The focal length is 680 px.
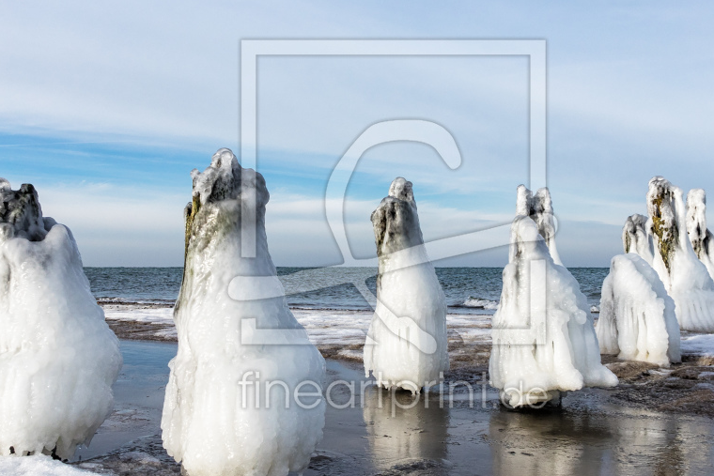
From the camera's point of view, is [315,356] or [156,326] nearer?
[315,356]

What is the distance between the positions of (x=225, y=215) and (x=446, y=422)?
4.73 meters

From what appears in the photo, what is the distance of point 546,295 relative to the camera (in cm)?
951

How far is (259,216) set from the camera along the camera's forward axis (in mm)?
6442

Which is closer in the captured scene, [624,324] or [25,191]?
[25,191]

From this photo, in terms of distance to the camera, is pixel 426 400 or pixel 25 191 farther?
pixel 426 400

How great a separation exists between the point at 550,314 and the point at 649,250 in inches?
362

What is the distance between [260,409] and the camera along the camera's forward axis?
577 centimetres

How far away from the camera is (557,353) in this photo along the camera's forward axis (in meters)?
9.35

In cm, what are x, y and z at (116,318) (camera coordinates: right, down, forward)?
(-871, 295, 2530)

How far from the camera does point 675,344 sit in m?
13.4

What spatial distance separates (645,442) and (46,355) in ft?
21.9

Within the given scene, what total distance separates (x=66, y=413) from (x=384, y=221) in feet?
18.6

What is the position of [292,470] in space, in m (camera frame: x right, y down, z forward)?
(-0.59, 2.18, 6.43)

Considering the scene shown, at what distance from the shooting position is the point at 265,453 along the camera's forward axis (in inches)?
228

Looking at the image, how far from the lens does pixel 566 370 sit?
30.1 feet

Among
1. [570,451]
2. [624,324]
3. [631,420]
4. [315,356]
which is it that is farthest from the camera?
[624,324]

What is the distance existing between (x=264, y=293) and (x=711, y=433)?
6.04 meters

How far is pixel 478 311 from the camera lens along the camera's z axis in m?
33.9

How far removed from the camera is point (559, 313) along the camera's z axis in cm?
938

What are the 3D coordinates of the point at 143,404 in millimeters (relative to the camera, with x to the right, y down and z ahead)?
(-3204, 2510, 10458)

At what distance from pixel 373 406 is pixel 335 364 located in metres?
4.21

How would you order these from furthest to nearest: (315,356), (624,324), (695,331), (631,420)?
(695,331) → (624,324) → (631,420) → (315,356)
